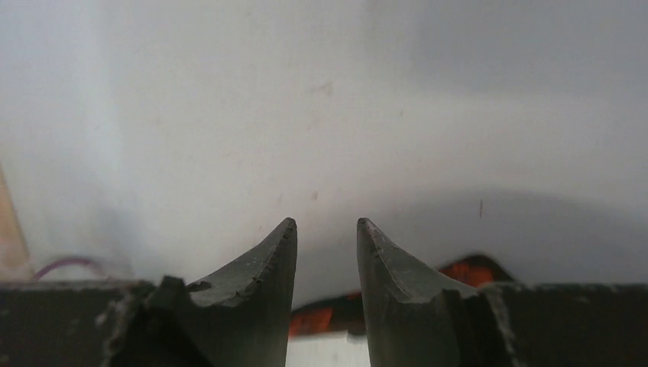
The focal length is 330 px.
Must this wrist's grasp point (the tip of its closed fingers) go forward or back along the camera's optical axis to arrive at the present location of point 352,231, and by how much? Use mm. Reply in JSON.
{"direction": "forward", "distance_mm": 80}

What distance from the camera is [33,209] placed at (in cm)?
37.1

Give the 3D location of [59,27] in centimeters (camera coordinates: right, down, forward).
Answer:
(-23.0, -13.4, 28.0)

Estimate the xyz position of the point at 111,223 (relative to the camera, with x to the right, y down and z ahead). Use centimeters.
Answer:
(-21.5, 4.0, 32.6)

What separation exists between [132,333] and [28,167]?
44.2 cm

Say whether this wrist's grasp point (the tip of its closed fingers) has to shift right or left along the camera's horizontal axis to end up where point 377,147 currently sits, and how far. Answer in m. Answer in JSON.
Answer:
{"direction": "right", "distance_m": 0.032}

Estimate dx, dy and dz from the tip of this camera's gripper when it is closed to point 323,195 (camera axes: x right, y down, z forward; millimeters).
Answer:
(-1, -10, 80)

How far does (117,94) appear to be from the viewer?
276mm

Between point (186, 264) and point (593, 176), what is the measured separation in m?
0.309

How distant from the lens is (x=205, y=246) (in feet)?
0.939

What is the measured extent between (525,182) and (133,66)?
0.292 m

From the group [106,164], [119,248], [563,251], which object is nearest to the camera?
[563,251]

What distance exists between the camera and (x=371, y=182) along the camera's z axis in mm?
214

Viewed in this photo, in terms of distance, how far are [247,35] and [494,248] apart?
0.208 m

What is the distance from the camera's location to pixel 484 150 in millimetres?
185

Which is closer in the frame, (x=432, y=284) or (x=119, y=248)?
(x=432, y=284)

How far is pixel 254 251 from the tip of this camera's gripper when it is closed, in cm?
5.1

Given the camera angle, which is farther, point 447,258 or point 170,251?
point 170,251

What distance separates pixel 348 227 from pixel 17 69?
35.6 cm

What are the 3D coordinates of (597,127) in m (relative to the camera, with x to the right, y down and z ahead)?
(0.136, -0.028, 0.163)

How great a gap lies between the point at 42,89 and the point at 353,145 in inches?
12.25

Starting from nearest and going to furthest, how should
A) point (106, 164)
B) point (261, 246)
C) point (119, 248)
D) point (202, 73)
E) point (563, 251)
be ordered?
point (261, 246) < point (563, 251) < point (202, 73) < point (106, 164) < point (119, 248)

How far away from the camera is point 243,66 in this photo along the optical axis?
0.225 meters

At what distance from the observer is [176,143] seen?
0.266 m

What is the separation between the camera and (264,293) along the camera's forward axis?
8.2 centimetres

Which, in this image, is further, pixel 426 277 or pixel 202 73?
pixel 202 73

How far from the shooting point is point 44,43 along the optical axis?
292 mm
